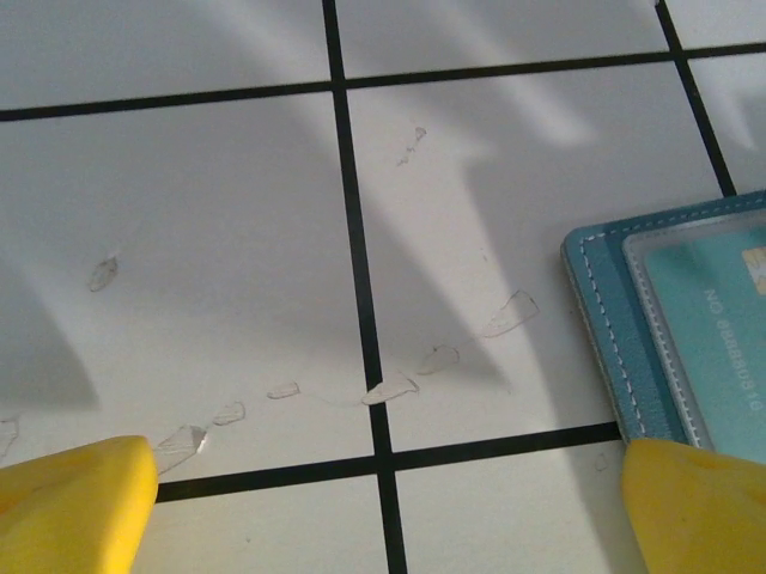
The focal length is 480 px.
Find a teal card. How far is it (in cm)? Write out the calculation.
Pixel: (706, 278)
Endpoints: (704, 233), (704, 431)
Apparent size = 431 − 233 = 198 px
Actual size ≈ 4.7 cm
Distance from the camera = focal length × actual size ÷ apparent size = 480 × 4.7 ÷ 198 = 11.4 cm
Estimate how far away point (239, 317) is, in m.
0.113
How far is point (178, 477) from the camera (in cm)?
10.2
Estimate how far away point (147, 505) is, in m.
0.093
